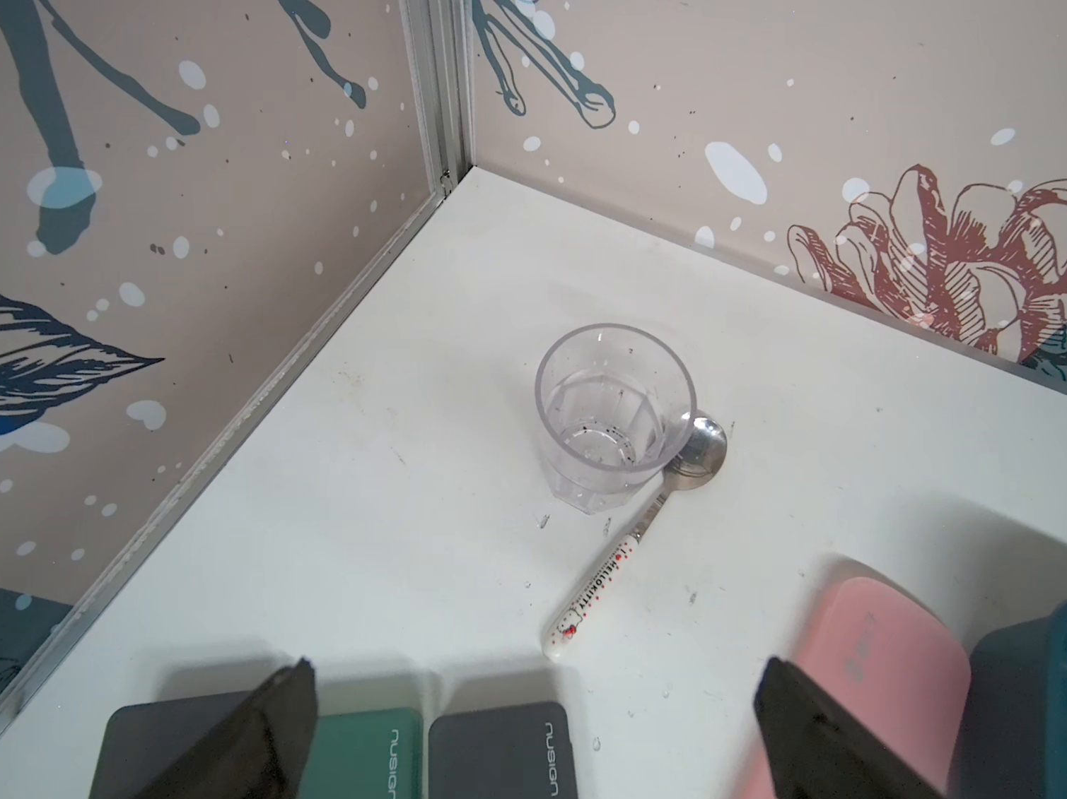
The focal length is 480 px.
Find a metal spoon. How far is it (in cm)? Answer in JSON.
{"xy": [698, 460], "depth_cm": 30.7}
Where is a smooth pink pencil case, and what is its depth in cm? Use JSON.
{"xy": [878, 651], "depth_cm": 26.1}
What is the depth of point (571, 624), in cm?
26.7
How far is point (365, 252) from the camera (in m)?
0.450
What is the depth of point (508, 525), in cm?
30.2
